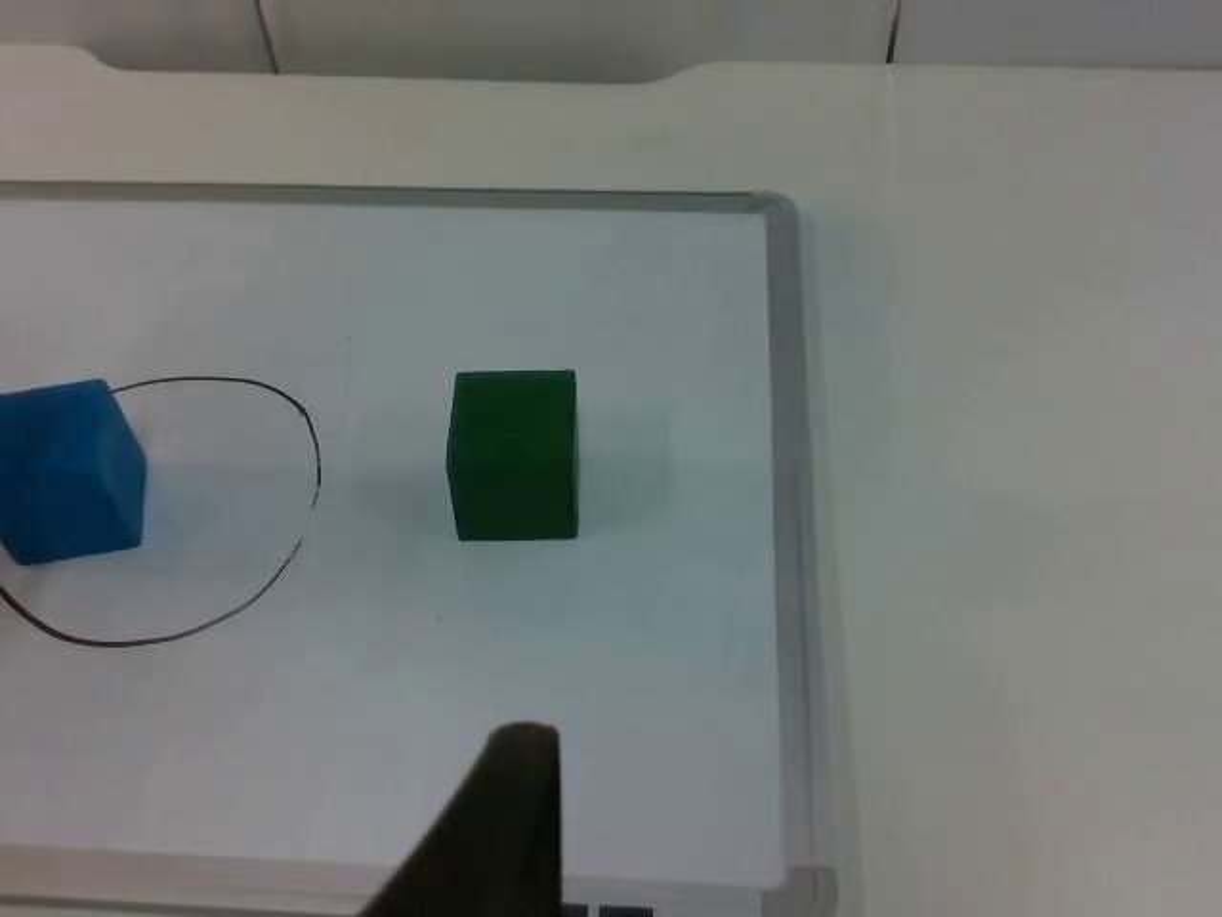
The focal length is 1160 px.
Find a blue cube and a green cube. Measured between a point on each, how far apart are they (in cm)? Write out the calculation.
Blue cube: at (73, 469), depth ≈ 43.8 cm
Green cube: at (510, 453), depth ≈ 43.5 cm
Difference in the image plane ≈ 16.3 cm
Depth difference = 43.8 − 43.5 = 0.3 cm
Straight-line distance = √(difference in the image plane² + depth difference²) = √(16.3² + 0.3²) = 16.3 cm
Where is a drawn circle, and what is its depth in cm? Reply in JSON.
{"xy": [231, 440], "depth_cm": 51.5}
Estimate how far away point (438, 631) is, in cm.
44.3
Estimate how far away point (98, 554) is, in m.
0.472
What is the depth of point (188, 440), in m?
0.516
